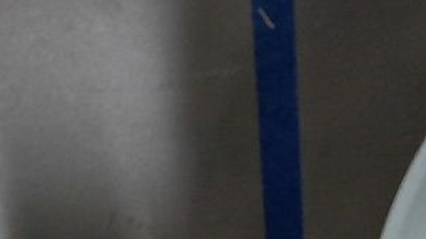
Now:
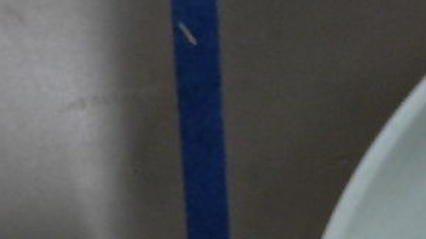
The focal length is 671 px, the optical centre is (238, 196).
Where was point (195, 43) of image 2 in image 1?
[273, 27]
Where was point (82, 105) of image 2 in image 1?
[170, 85]
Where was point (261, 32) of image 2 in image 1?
[334, 15]
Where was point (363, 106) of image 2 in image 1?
out of view
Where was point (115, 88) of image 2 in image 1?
[200, 69]
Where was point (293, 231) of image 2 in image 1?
[361, 201]
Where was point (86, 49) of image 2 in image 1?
[175, 34]
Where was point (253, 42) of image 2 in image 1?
[326, 25]
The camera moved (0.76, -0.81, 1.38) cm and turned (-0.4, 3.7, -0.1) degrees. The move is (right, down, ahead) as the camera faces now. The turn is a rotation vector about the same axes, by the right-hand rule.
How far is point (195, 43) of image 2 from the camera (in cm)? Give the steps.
Match in image 1: (273, 27)
Lens distortion: small
Without the rotation = (273, 27) rotated by (0.4, -3.7, 0.1) degrees = (230, 22)
Disparity in x = 230 - 195 = 35 px
Pixels from centre = 230 - 238 = -8 px
Depth = (focal length × move right - pixels from centre × move ahead) / disparity = (671 × 0.76 - (-8) × 1.38) / 35 = (509.96 - (-11.04)) / 35 = 521 / 35 = 14.9 cm
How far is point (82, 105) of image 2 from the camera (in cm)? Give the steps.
Match in image 1: (170, 85)
Lens distortion: small
Without the rotation = (170, 85) rotated by (0.4, -3.7, 0.1) degrees = (126, 79)
Disparity in x = 126 - 82 = 44 px
Pixels from centre = 126 - 238 = -112 px
Depth = (focal length × move right - pixels from centre × move ahead) / disparity = (671 × 0.76 - (-112) × 1.38) / 44 = (509.96 - (-154.56)) / 44 = 664.52 / 44 = 15.1 cm
